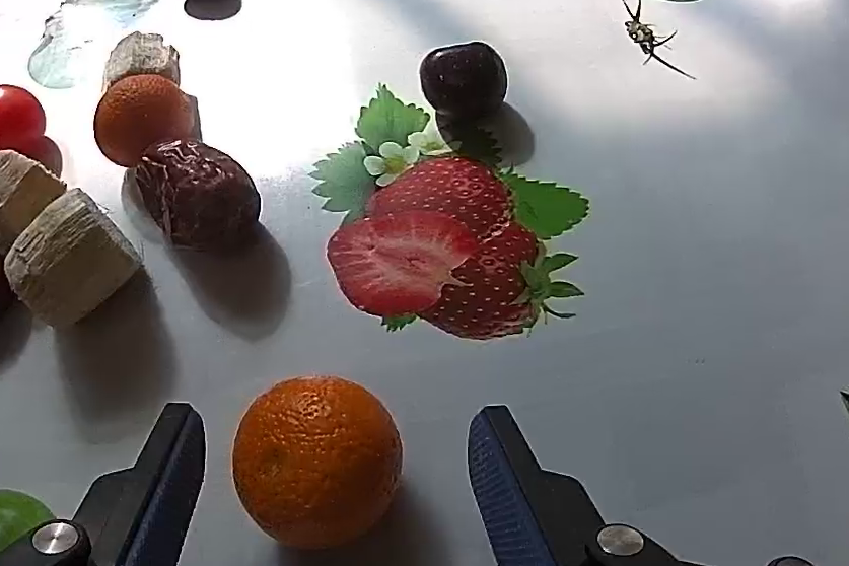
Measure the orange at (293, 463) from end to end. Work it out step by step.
True size: about 3.4 cm
Edge pixels: (231, 463), (402, 463)
Apparent size = 402 - 231 = 171 px
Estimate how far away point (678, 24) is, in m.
0.205
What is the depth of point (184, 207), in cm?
16.1
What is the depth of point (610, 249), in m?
0.159
